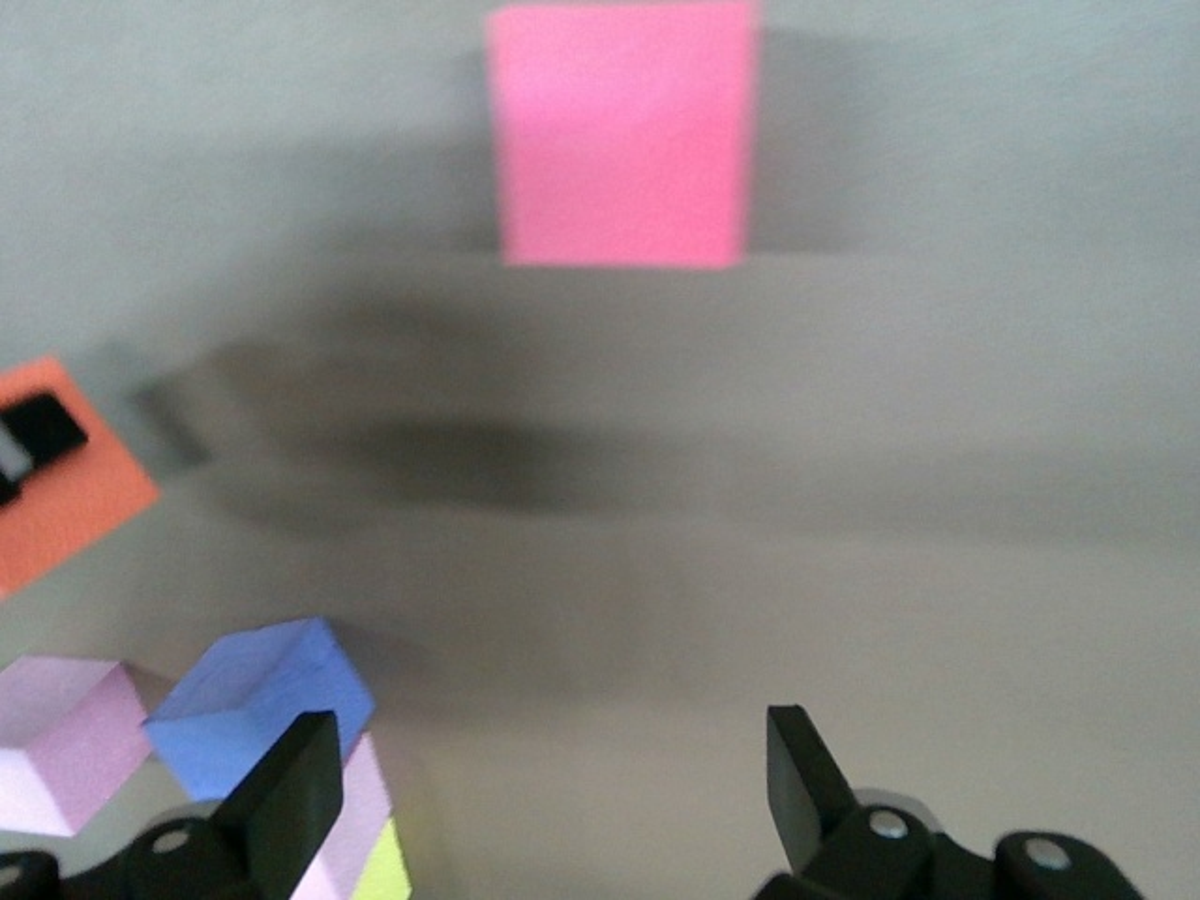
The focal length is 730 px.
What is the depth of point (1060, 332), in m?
0.231
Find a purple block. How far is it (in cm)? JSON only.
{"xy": [334, 870], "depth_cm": 35.0}
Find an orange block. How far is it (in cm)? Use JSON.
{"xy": [94, 488], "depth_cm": 24.7}
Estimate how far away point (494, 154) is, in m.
0.237
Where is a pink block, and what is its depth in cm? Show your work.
Location: (623, 104)
Opposite edges: (497, 134), (750, 134)
Apparent span = 750 - 497 = 253 px
Physical span ≈ 6.2 cm
Distance = focal length · physical span / apparent span = 730 · 6.2 / 253 = 17.9 cm
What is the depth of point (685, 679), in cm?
32.3
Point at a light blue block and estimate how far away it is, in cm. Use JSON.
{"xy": [265, 675], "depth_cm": 30.6}
